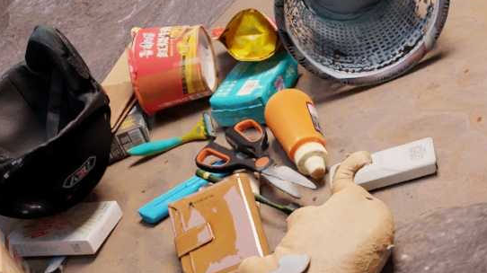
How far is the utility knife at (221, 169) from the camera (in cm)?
110.1
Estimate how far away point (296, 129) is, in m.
1.011
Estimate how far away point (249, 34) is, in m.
1.206
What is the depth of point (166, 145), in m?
1.186
